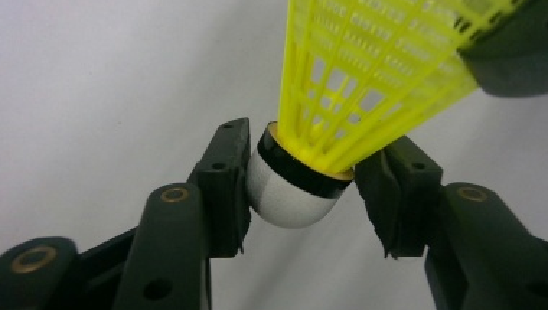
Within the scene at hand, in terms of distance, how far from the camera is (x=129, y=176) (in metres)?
0.14

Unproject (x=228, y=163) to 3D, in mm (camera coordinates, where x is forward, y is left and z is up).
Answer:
(80, 12, -2)

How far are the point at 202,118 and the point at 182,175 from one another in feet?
0.09

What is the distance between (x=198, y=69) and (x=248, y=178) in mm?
85

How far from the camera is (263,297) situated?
142 mm

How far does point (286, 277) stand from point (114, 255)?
0.09m

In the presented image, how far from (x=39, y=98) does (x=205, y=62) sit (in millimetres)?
78

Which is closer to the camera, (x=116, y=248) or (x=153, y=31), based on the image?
(x=116, y=248)

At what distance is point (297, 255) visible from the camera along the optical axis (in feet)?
0.47

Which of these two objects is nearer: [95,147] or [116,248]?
[116,248]

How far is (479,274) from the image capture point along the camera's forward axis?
53 millimetres

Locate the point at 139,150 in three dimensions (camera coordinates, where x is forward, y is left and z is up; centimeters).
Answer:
(14.6, 6.2, 0.2)

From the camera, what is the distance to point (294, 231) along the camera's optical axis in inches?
5.65

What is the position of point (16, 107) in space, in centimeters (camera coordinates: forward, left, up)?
(14.7, 11.9, 2.2)

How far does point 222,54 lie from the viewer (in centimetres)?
14.9

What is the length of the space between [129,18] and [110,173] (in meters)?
0.07

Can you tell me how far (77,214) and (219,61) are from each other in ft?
0.31

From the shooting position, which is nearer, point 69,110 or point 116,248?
point 116,248

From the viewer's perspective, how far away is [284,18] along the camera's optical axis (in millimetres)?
150

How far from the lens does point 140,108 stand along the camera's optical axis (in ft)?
0.48

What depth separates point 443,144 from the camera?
146 millimetres
